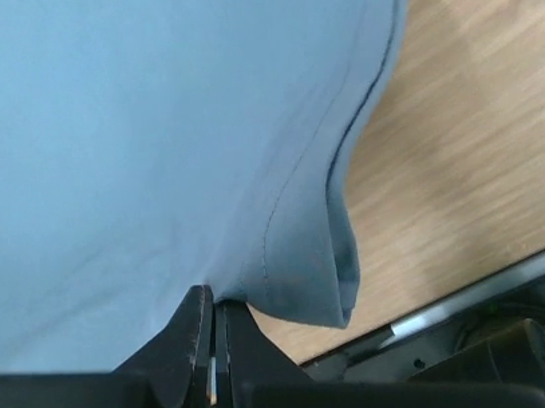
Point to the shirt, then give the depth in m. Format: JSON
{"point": [102, 113], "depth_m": 0.382}
